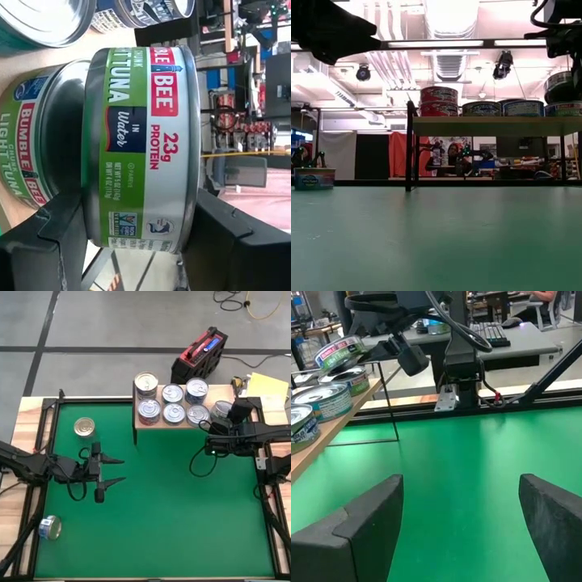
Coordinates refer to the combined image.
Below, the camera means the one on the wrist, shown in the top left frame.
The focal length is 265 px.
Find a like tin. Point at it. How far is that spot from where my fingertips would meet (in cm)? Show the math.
Where the fingertips would meet: pixel (135, 188), depth ~ 10.9 cm
Like tin: pixel (34, 153), depth ~ 10.9 cm
Forward = object depth - fingertip depth = 10.9 - 10.9 = 0.0 cm
Right of the fingertips ~ -4.2 cm
Down from the fingertips ~ -1.4 cm
Straight-line distance = sqrt(forward**2 + right**2 + down**2) = sqrt(0.0**2 + (-4.2)**2 + (-1.4)**2) = 4.4 cm
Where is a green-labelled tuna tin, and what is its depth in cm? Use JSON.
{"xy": [140, 145], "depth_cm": 7.5}
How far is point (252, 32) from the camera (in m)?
2.644
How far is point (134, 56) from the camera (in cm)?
8.8
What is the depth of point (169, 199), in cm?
7.7
